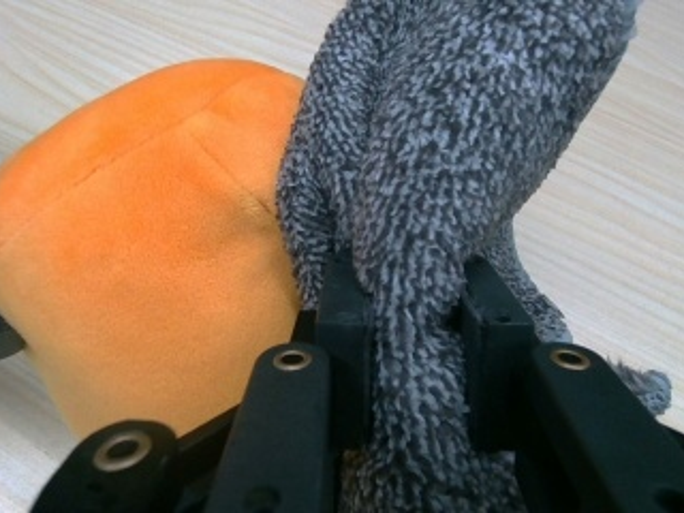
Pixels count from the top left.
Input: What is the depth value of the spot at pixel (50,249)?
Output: 11.2 cm.
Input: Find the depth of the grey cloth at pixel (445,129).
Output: 8.2 cm.
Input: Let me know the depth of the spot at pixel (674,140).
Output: 27.2 cm.
